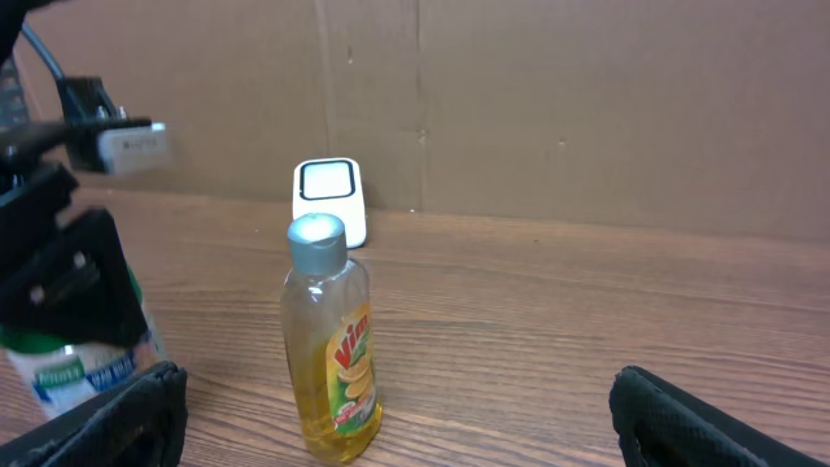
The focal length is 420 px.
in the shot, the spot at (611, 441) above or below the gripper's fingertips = below
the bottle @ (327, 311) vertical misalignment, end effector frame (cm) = down by 6.6
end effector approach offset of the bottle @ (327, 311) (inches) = 4.8
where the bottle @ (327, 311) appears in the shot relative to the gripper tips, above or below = above
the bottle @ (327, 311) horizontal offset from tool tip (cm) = left by 4.7
